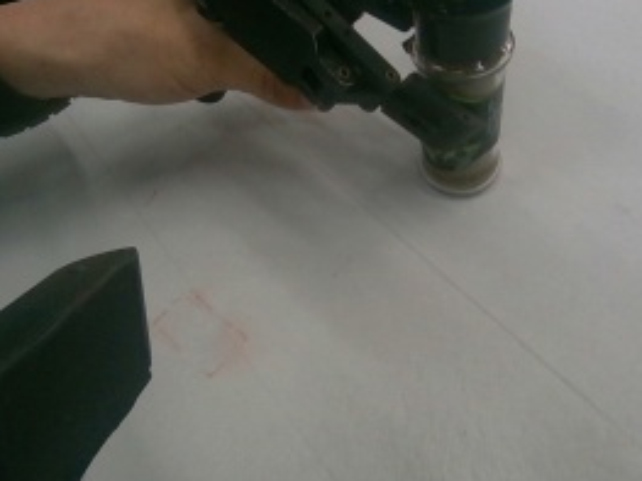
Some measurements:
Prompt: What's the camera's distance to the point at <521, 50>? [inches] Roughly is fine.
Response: 13 inches

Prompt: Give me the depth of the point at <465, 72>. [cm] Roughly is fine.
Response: 20 centimeters

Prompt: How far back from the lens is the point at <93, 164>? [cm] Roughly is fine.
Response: 33 centimeters

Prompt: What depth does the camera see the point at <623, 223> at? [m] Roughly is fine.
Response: 0.24 meters

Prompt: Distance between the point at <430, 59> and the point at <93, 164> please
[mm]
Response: 220 millimeters

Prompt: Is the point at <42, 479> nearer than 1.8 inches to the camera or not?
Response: no

